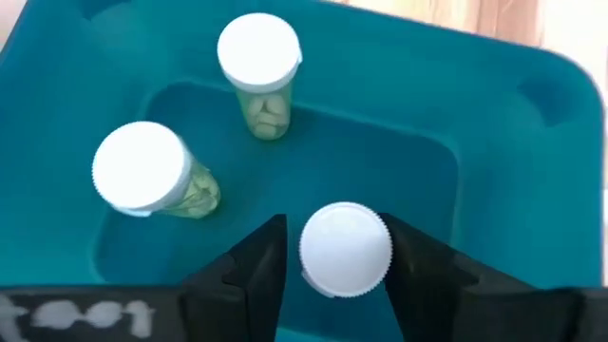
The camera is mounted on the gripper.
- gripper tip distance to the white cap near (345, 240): 0.024m.
